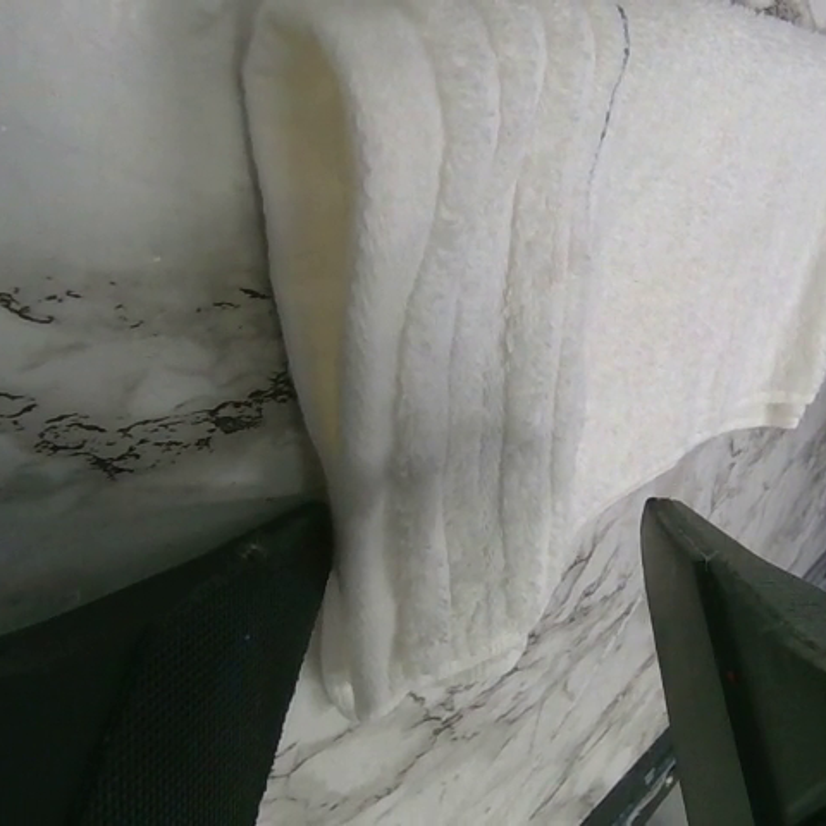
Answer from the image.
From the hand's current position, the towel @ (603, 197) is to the right.
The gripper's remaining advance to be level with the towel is 5.5 cm.
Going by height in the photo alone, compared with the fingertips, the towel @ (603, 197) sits higher.
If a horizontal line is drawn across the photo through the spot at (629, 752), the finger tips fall above it.
